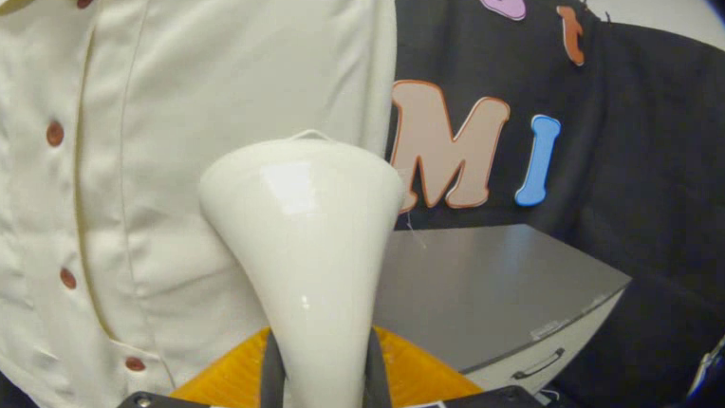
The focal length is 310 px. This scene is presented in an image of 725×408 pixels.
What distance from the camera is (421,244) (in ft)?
1.628

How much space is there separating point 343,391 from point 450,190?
635mm

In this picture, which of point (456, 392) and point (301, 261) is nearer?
point (456, 392)

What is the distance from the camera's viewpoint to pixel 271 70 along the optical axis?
14.9cm

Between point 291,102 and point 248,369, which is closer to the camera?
point 248,369

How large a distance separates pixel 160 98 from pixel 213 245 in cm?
9.8

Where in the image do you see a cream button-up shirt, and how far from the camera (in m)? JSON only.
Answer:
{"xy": [132, 162], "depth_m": 0.132}

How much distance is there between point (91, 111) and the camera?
4.47 inches

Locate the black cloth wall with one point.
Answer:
(644, 133)

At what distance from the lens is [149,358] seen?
15.0 cm

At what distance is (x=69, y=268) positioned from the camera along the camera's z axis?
0.403ft

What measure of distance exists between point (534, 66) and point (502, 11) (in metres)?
0.194

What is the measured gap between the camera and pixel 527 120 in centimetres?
72.3

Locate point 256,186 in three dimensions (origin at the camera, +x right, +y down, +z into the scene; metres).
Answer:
(-0.049, -0.009, 0.138)

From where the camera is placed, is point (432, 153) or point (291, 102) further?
point (432, 153)

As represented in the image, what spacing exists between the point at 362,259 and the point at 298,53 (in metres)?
0.130

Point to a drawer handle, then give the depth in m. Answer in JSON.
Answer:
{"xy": [538, 367], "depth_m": 0.316}

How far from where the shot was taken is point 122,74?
116mm

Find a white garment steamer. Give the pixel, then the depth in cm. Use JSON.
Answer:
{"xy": [307, 248], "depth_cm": 13.2}

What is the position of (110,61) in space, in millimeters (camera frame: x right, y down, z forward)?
(-135, -92, 110)

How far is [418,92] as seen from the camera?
57.4 cm
